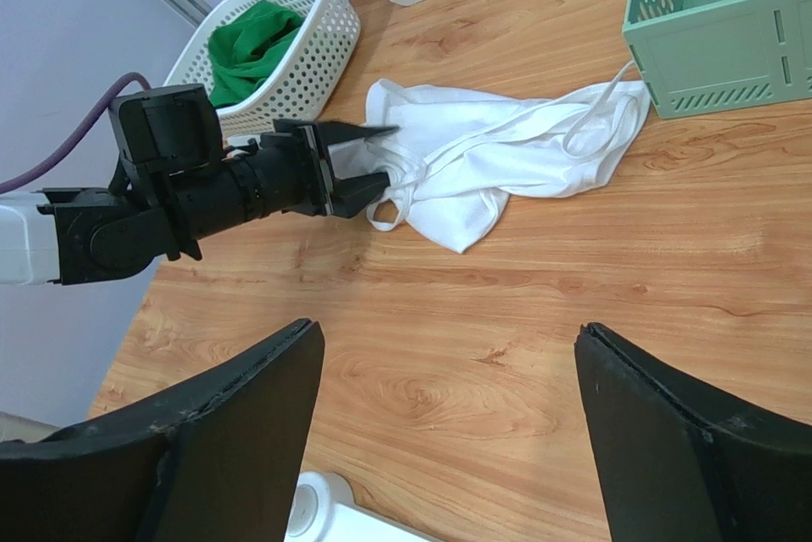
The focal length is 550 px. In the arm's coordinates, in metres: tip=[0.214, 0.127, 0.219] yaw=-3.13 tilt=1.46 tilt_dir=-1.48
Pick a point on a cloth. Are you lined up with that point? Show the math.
Cloth: pixel (485, 146)
Where the gripper would land, going straight down: (657, 469)
Gap right in the picture ≈ -0.081 m
Gap up in the picture ≈ 0.260 m
Picture right, in the arm's axes = (cos(yaw), sin(yaw)) = (cos(-3.13), sin(-3.13)) = (-1.000, -0.012)
Picture up, in the arm's axes = (-sin(yaw), cos(yaw)) = (0.012, -1.000)
Move = gap right × picture right + gap up × picture up = -0.081 × (-1.000, -0.012) + 0.260 × (0.012, -1.000) = (0.084, -0.259) m
Goal = tip + move = (0.214, 0.127) + (0.084, -0.259) = (0.298, -0.132) m
Length of the move = √(0.084² + (-0.259)²) = 0.272 m
Lined up (within 0.02 m)? 0.272 ≥ 0.02, so no
